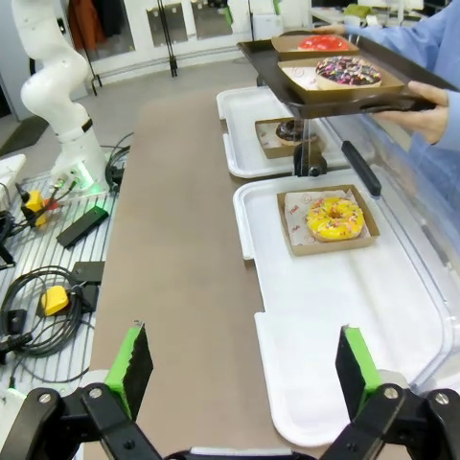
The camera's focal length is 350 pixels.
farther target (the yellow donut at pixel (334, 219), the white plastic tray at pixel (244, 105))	the white plastic tray
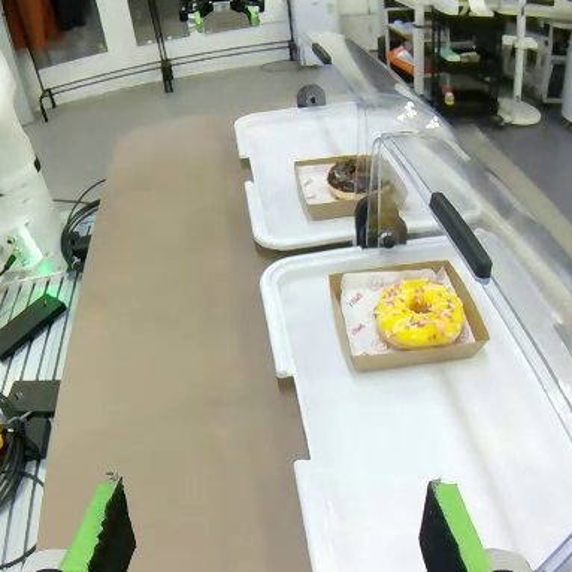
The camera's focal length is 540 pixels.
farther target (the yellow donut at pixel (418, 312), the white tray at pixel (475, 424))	the yellow donut
